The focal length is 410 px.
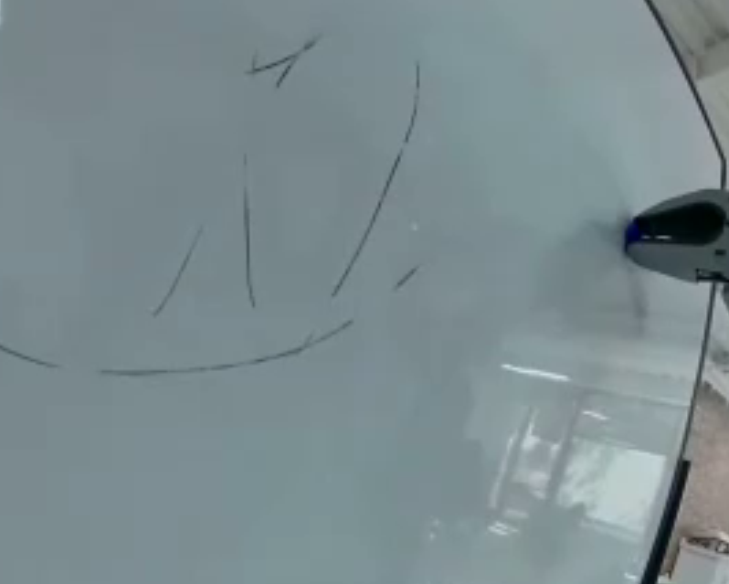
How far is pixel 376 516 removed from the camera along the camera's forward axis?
0.717 feet

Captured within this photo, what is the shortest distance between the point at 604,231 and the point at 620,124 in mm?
140

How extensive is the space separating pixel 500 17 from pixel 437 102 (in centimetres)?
12.1

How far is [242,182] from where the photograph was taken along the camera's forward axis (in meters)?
0.20

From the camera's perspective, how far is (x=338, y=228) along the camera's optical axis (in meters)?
0.22

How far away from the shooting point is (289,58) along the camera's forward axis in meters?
0.21

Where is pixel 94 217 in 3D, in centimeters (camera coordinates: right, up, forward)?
(-11.1, 3.3, 16.4)

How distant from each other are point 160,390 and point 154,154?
10.1 centimetres

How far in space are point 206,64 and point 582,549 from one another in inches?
19.66

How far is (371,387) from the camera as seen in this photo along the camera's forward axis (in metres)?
0.22

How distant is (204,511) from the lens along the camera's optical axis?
0.17 metres

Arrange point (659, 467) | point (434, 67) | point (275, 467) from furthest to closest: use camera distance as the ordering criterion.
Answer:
point (659, 467) > point (434, 67) > point (275, 467)

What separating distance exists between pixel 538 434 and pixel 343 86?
0.28 meters

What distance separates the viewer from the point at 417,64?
0.25 m

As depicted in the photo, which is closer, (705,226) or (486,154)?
(486,154)

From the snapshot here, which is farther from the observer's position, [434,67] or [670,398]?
[670,398]

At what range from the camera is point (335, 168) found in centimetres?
22.1

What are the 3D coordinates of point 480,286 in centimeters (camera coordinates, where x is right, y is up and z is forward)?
(7.7, 0.5, 27.0)

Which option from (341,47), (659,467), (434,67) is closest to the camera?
(341,47)

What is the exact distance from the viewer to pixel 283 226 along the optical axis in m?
0.20

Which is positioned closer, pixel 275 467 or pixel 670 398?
pixel 275 467

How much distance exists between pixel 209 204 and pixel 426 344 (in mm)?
140

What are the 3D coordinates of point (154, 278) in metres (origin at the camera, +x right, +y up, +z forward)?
(-0.089, 0.008, 0.175)
